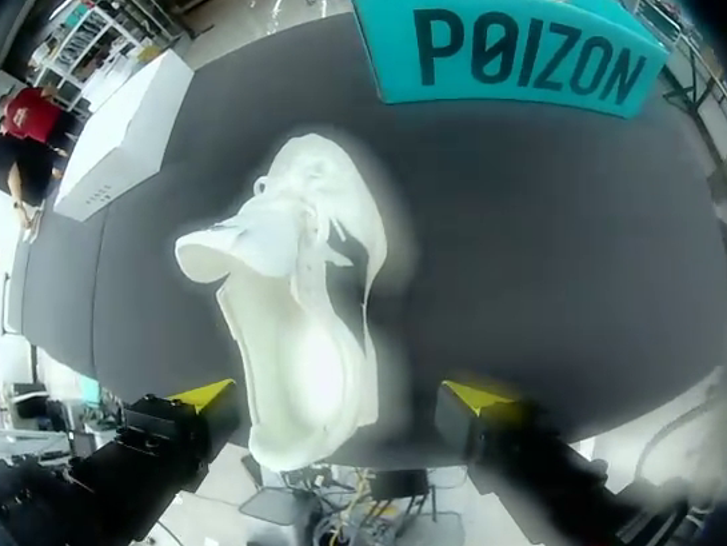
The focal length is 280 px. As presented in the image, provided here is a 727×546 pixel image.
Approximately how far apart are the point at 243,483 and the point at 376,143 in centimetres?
143.8

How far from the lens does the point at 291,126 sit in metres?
0.324

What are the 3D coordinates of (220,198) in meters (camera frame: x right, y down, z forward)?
(-0.184, -0.100, 0.326)

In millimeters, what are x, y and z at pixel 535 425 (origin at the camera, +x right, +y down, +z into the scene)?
(54, 45, 65)

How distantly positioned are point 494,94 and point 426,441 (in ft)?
1.267

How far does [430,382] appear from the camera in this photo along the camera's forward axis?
235mm

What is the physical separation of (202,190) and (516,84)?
1.421 feet

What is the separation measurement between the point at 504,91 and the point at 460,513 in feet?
3.827

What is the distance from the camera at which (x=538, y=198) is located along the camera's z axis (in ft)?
0.803

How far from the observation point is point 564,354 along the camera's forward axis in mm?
212

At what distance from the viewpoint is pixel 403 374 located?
241mm

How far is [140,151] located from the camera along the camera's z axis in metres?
0.327

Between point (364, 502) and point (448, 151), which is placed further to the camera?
point (364, 502)

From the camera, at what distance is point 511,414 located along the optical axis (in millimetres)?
73

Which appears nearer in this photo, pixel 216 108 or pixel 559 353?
pixel 559 353

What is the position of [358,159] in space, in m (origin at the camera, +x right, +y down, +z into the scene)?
(-0.005, -0.125, 0.293)

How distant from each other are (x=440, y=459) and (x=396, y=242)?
0.703 feet

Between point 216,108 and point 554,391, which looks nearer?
point 554,391

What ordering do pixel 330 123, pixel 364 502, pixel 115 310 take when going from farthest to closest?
pixel 364 502
pixel 115 310
pixel 330 123

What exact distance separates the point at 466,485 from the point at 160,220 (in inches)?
44.23

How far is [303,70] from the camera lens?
347 millimetres

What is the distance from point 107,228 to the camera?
0.396 meters

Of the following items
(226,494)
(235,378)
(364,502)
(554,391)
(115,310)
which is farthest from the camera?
(226,494)
